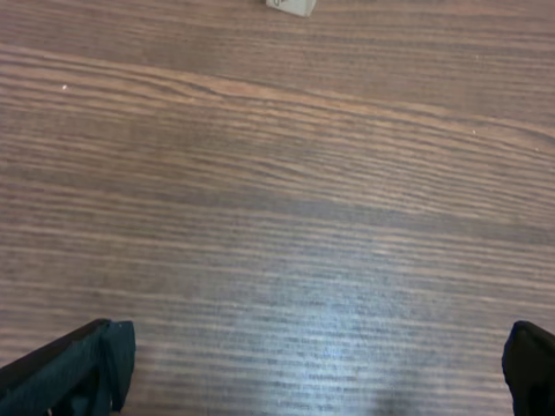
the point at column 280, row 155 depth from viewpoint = 18cm
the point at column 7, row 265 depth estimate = 14cm
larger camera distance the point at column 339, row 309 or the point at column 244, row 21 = The point at column 244, row 21
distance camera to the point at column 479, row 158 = 19cm
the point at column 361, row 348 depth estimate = 14cm
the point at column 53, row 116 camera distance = 18cm
